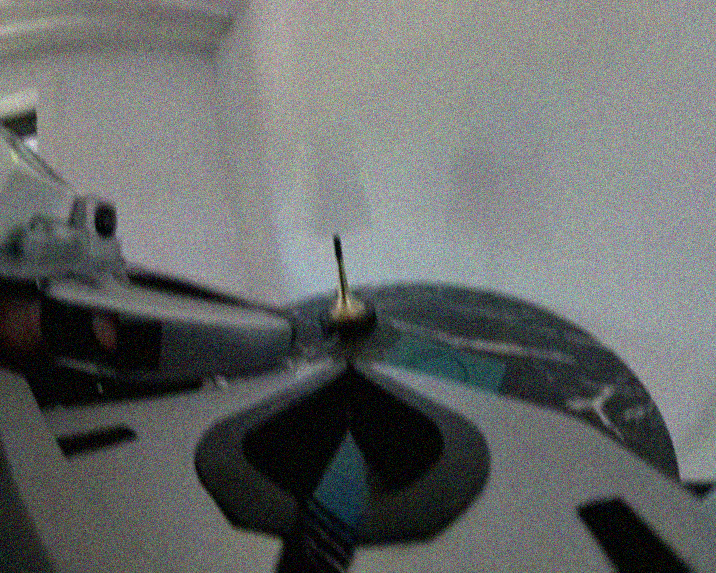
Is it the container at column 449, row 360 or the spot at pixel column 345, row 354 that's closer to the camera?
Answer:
Checking the container at column 449, row 360 against the spot at pixel column 345, row 354, the one with less depth is the container at column 449, row 360.
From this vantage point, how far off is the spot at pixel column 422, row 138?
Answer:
The spot at pixel column 422, row 138 sits 52.4 cm from the camera.
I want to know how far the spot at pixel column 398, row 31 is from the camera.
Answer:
Along the camera's viewing axis, the spot at pixel column 398, row 31 is 41.6 cm out.
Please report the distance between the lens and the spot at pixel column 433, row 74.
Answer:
The distance between the lens and the spot at pixel column 433, row 74 is 43.1 cm.
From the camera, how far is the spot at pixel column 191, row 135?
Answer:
The estimated depth of the spot at pixel column 191, row 135 from the camera is 107.2 cm.
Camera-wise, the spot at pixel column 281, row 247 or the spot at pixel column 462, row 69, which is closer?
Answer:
Checking the spot at pixel column 281, row 247 against the spot at pixel column 462, row 69, the one with less depth is the spot at pixel column 462, row 69.
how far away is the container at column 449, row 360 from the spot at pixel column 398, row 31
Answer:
In the real scene, the spot at pixel column 398, row 31 and the container at column 449, row 360 are separated by 76.2 cm, point to point.
